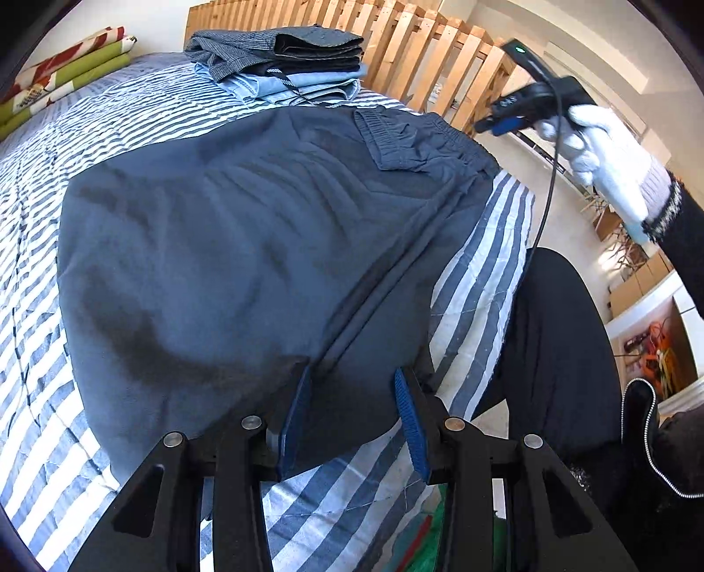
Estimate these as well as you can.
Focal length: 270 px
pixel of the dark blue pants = column 246, row 246
